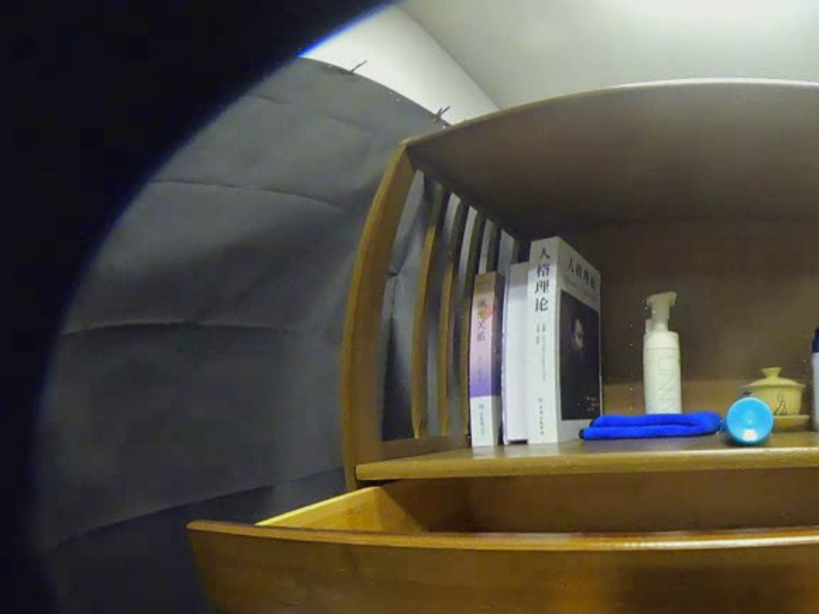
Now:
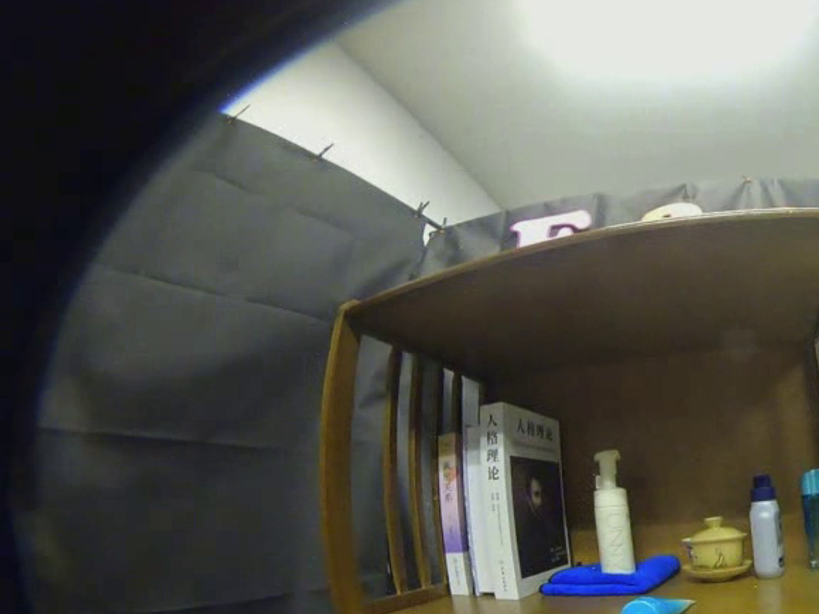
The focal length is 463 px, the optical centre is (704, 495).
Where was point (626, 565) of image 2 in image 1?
[675, 410]
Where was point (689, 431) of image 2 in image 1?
[739, 292]
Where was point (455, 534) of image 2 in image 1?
[485, 376]
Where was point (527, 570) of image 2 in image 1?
[566, 413]
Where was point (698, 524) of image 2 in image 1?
[751, 377]
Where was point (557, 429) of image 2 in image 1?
[599, 281]
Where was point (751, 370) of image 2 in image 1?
[805, 242]
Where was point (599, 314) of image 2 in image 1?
[673, 162]
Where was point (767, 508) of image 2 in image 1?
out of view
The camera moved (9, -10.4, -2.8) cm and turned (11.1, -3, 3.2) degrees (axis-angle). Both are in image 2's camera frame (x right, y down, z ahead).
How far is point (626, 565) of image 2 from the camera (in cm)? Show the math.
Match in image 1: (675, 410)
Lens distortion: too large to triangulate
Depth by eye ≈ 57.8 cm
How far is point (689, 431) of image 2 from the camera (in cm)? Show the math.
Match in image 1: (739, 292)
Lens distortion: too large to triangulate
Depth by eye ≈ 67.5 cm
